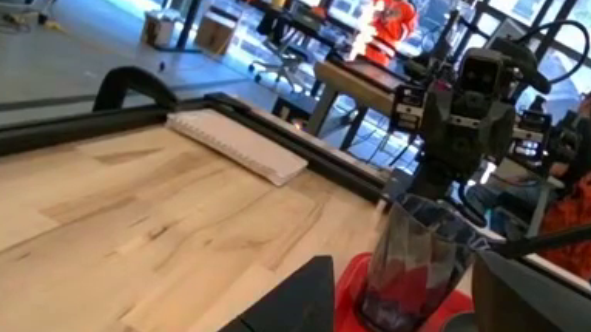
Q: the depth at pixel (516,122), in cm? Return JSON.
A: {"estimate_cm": 54.9}
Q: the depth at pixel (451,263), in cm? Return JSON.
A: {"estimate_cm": 40.3}
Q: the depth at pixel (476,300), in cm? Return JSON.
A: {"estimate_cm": 9.8}
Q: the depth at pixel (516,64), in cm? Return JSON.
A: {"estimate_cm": 58.2}
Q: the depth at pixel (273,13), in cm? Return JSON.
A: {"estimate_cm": 502.4}
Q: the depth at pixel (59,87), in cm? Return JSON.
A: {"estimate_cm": 314.5}
